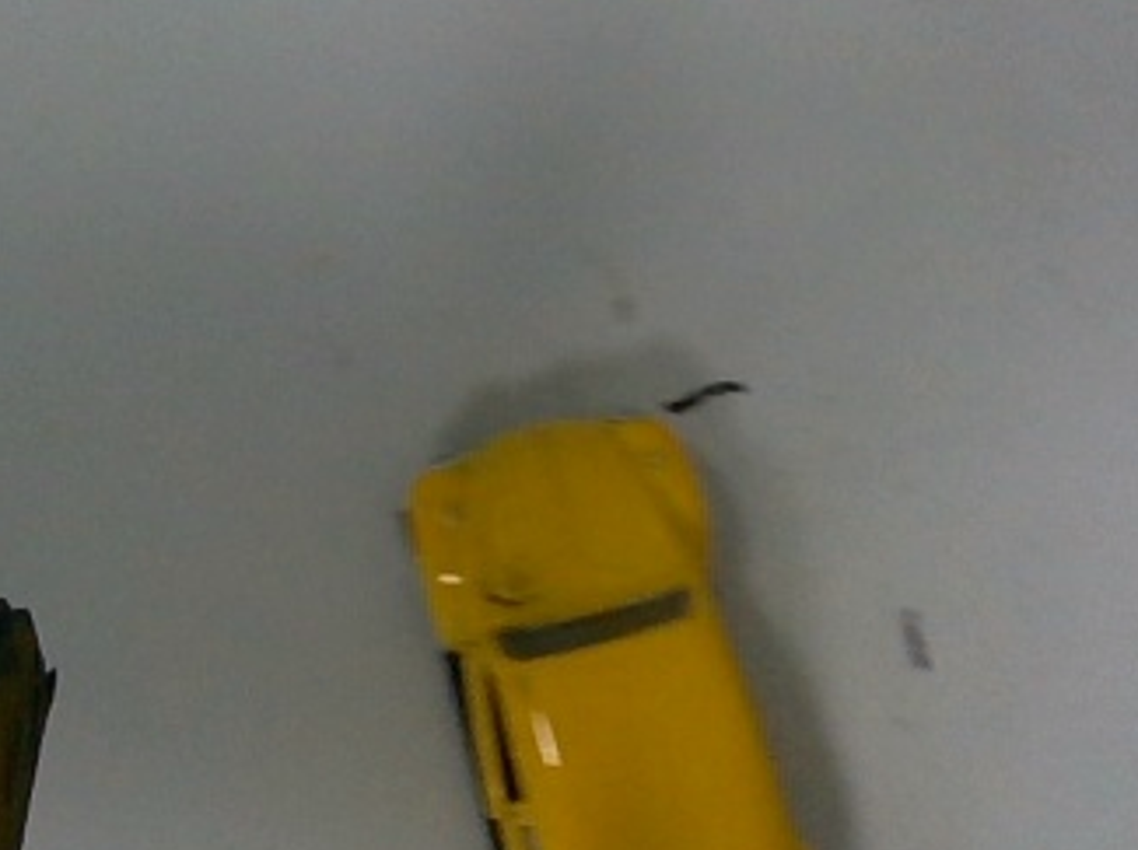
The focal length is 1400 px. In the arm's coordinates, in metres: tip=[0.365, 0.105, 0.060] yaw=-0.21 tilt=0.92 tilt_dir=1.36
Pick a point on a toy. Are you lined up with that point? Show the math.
Toy: at (614, 757)
Going straight down, the gripper lands at: (477, 748)
Gap right in the image ≈ 0.019 m
Gap up in the image ≈ -0.001 m
Image right, in the arm's axes = (cos(yaw), sin(yaw)) = (cos(-0.21), sin(-0.21)) = (0.978, -0.208)
Image up, in the arm's axes = (-sin(yaw), cos(yaw)) = (0.208, 0.978)
Move = gap right × image right + gap up × image up = 0.019 × (0.978, -0.208) + (-0.001) × (0.208, 0.978) = (0.018, -0.005) m
New position = tip + move = (0.365, 0.105) + (0.018, -0.005) = (0.383, 0.100) m
Length of the move = √(0.018² + (-0.005)²) = 0.019 m
Lined up (within 0.02 m)? 0.019 < 0.02, so yes
